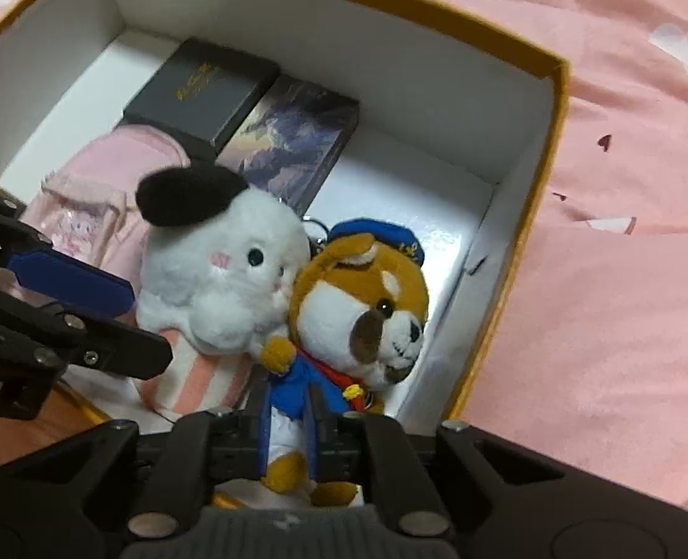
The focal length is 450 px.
Now determine: the point at <253, 273> or the point at <250, 148>, which is farther from the camera?
point at <250, 148>

Can you see whether the point at <517, 293> or the point at <183, 34> is farther from the camera?
point at <183, 34>

Say the depth of the point at <536, 320>. (Unit: m) Digits only.
0.201

What is the depth value of the point at <506, 294>, in m? Digits only.
0.135

Give me the depth of the point at <563, 508>. (Unit: m) Digits only.
0.057

Find the real distance, not the image one, between the point at <253, 273> and the point at <517, 293>. (Unit: m) Digits only.
0.130

